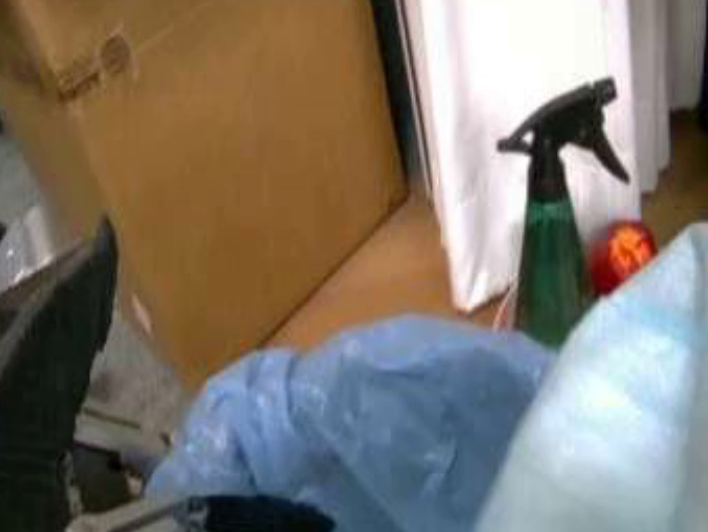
The cardboard box at x=122, y=9 sits 23in from the camera.
The actual distance between the cardboard box at x=122, y=9 and the spot at pixel x=74, y=151 is close to 5in.
From the viewpoint of this photo, the spot at pixel x=239, y=26 is 26in away.
Of the pair the spot at pixel x=130, y=138 and the spot at pixel x=648, y=213, the one farther out is the spot at pixel x=648, y=213.
